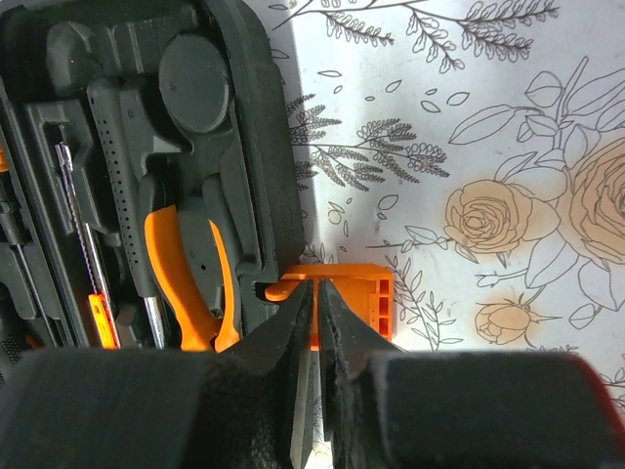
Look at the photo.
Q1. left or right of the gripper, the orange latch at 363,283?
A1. Right.

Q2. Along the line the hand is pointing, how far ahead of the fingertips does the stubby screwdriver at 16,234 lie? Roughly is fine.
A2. Approx. 6cm.

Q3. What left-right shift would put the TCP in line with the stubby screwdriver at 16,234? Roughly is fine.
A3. Left by 17cm.

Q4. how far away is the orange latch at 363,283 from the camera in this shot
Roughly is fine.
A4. Approx. 14cm.

